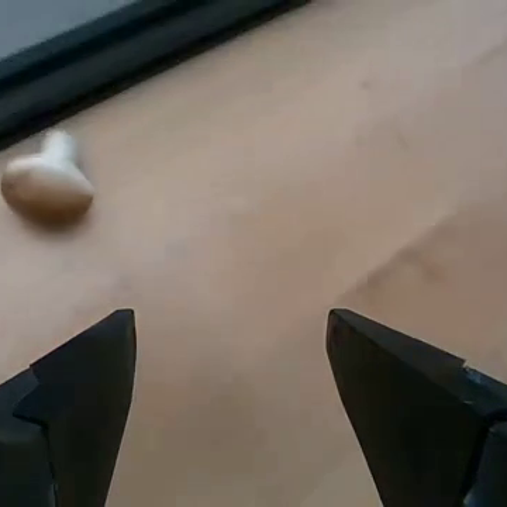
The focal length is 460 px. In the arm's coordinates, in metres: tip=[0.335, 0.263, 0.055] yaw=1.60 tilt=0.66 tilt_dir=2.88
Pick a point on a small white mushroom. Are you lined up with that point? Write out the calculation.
Small white mushroom: at (48, 189)
Going straight down, the gripper lands at: (186, 355)
Offset right in the picture ≈ -0.050 m
Offset up in the picture ≈ 0.054 m
Picture right, in the arm's axes = (cos(yaw), sin(yaw)) = (cos(1.60), sin(1.60)) = (-0.029, 1.000)
Picture up, in the arm's axes = (-sin(yaw), cos(yaw)) = (-1.000, -0.029)
Move = offset right · picture right + offset up · picture up = -0.050 · (-0.029, 1.000) + 0.054 · (-1.000, -0.029) = (-0.053, -0.052) m
New position = tip + move = (0.335, 0.263) + (-0.053, -0.052) = (0.282, 0.211) m
Length of the move = √((-0.053)² + (-0.052)²) = 0.074 m
Lined up (within 0.02 m)? 0.074 ≥ 0.02, so no
